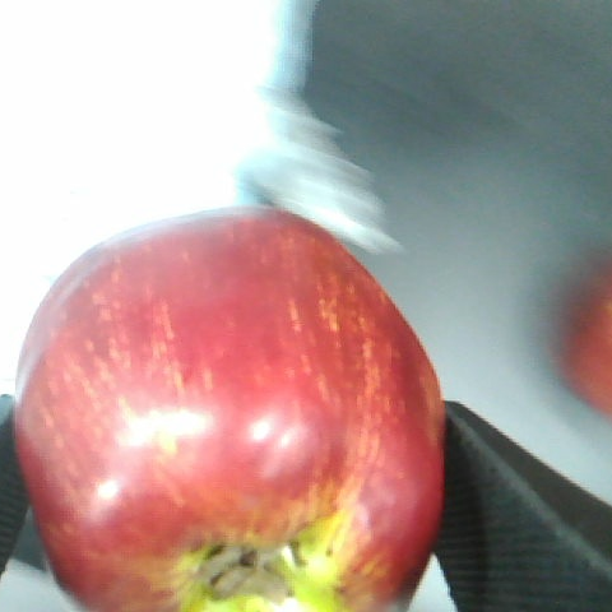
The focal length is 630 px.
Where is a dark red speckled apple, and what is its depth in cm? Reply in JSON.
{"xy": [230, 369], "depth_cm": 8.6}
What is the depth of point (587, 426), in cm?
32.1
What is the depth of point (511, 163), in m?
0.351
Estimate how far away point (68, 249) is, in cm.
25.9
